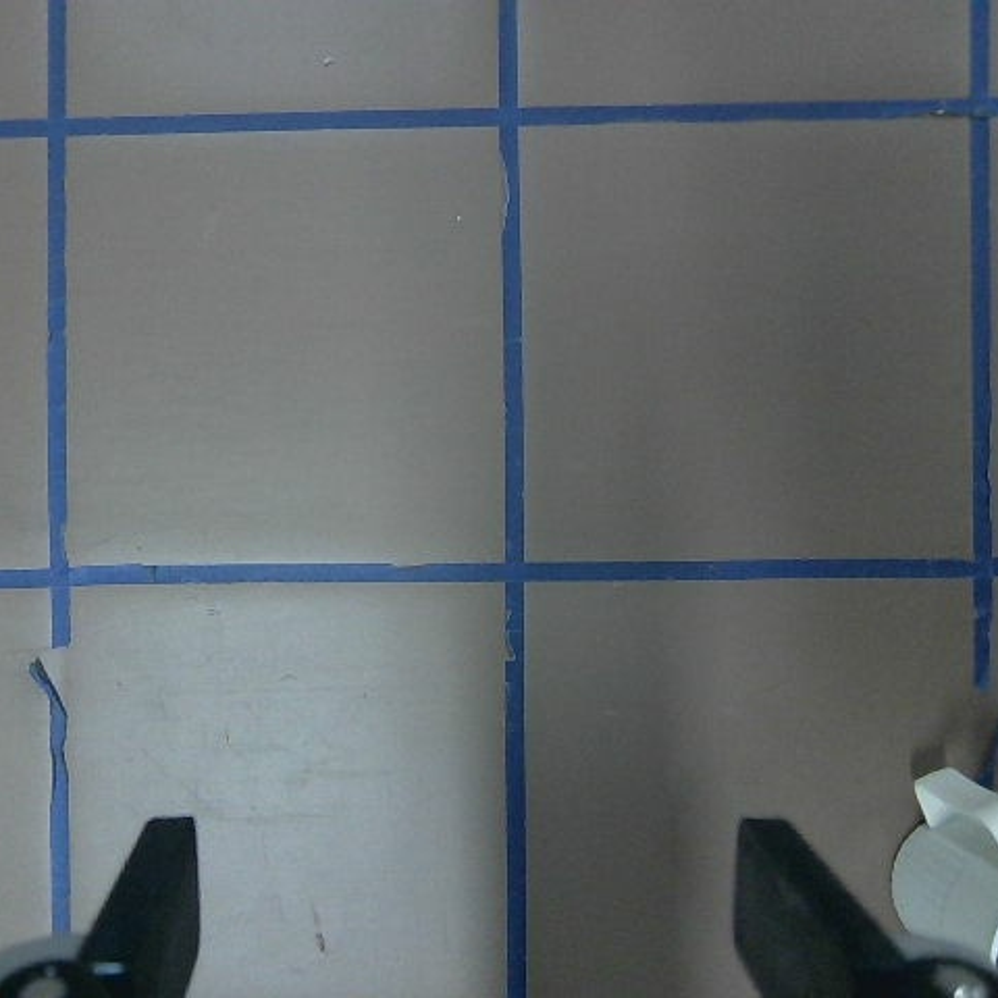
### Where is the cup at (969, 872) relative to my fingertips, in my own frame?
9.8 in right, 5.5 in down, 10.3 in forward

